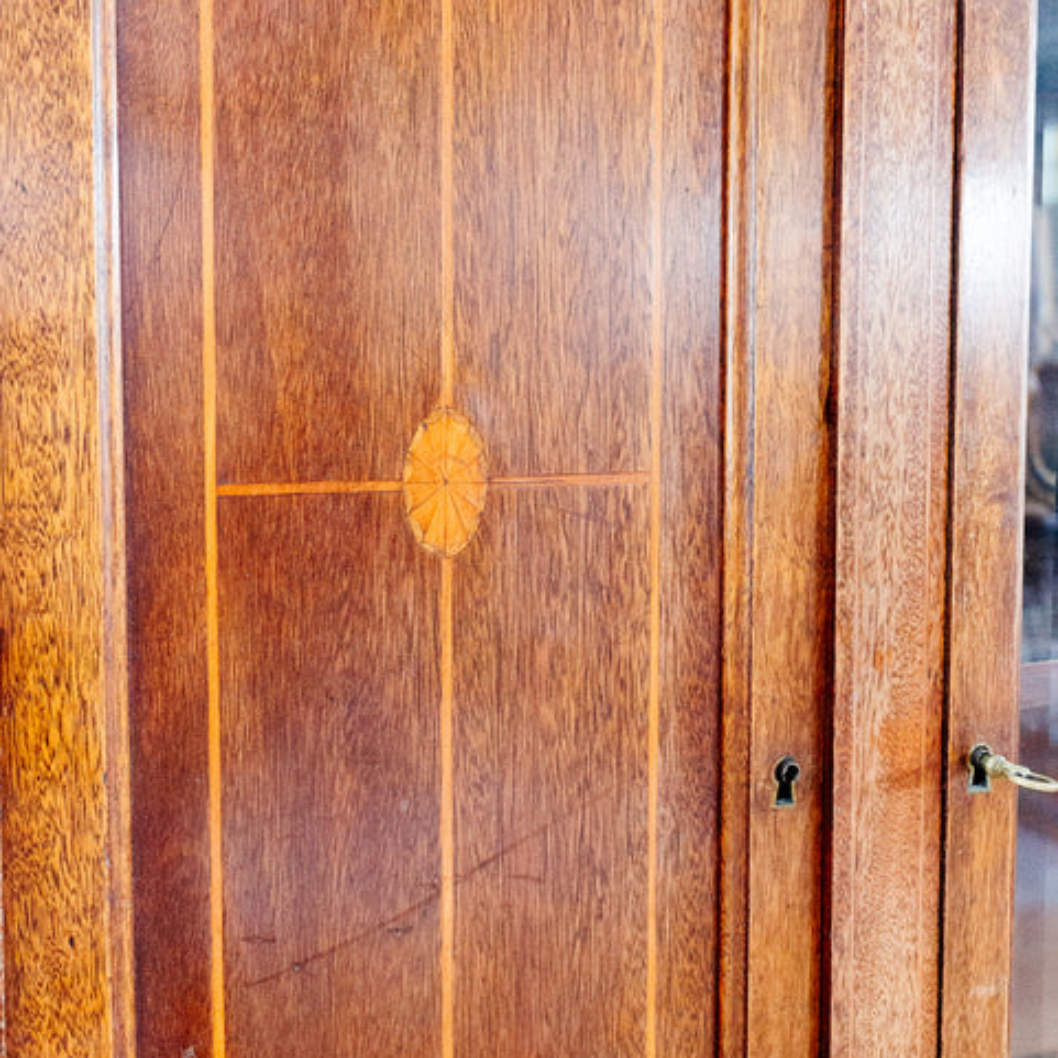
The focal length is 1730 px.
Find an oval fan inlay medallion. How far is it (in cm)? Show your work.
Location: (445, 482)
Edge pixels: (441, 553), (449, 408)
Size in pixels = sqrt((449 - 441)**2 + (553 - 408)**2) = 145 px
True size ~ 7.5 cm
Distance = focal length * true size / size in pixels = 1730 * 7.5 / 145 = 89.5 cm
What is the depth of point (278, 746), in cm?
87.2
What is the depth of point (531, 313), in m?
0.899
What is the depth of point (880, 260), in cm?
94.6
